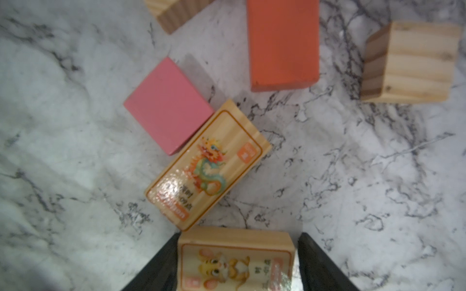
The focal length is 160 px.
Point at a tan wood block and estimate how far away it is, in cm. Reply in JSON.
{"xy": [227, 147], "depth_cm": 7.6}
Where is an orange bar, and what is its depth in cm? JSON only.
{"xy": [282, 21], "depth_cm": 6.8}
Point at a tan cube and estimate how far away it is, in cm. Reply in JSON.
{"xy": [411, 51], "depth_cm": 7.1}
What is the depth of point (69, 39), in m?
0.083
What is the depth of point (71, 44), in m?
0.083
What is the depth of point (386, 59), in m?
0.071
